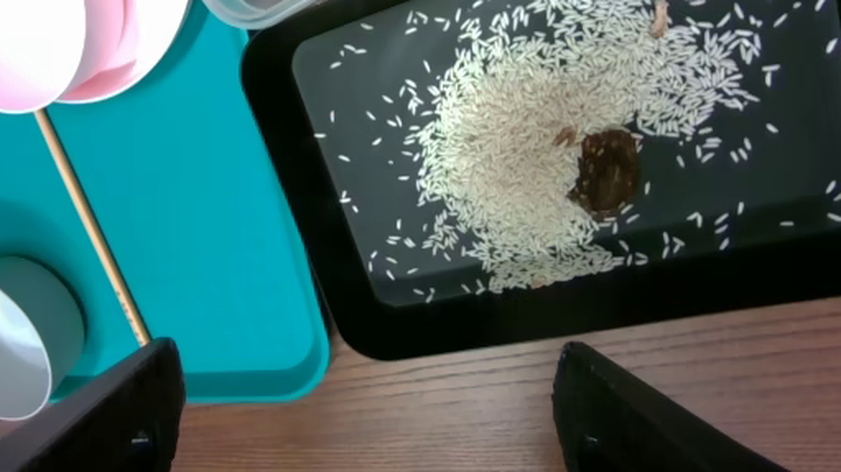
* **tool tip to the rice-strewn shallow black tray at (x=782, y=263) (cm):** 25
